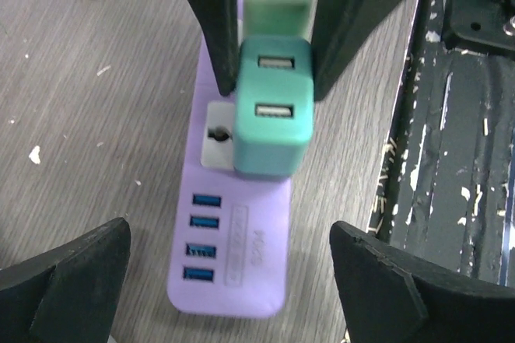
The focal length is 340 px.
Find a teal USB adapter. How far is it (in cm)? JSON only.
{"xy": [272, 128], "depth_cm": 10.7}
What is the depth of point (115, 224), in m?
0.14
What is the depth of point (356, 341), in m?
0.12
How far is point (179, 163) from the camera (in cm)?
19.1
